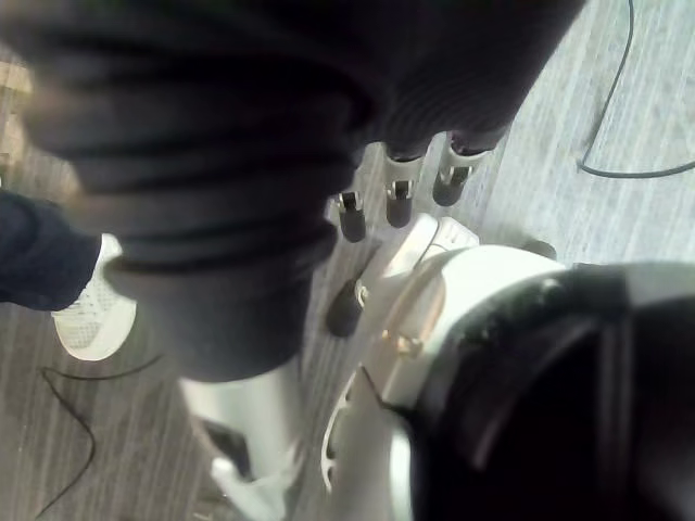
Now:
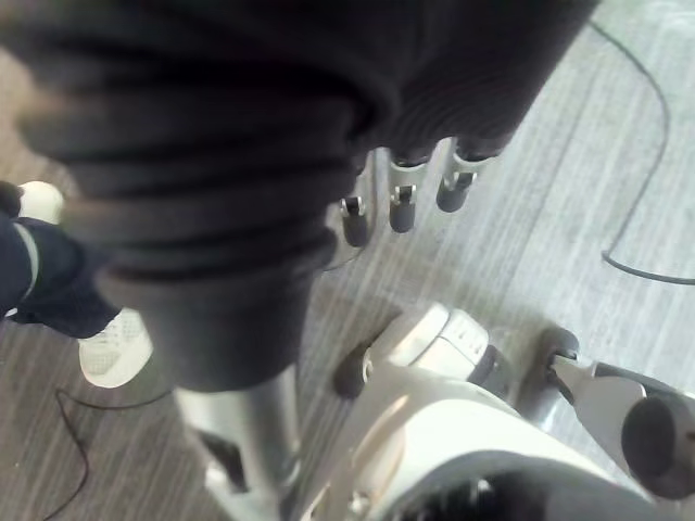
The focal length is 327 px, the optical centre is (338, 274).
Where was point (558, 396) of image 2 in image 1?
hidden
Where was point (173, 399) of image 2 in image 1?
[166, 362]
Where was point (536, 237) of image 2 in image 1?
[511, 150]
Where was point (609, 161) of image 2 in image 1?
[579, 61]
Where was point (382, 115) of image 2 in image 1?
on the gripper
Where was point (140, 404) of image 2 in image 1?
[134, 371]
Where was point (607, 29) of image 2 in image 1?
out of view
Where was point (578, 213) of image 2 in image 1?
[550, 121]
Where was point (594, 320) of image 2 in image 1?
[569, 228]
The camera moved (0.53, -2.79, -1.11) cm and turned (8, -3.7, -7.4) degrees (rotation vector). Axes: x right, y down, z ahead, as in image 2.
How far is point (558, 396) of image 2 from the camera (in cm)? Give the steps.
In image 1: hidden, so can't triangulate
Depth by eye: about 59.6 cm
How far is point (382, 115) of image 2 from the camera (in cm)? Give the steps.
In image 1: it moves with the camera, so can't triangulate
Depth by eye: about 6.7 cm
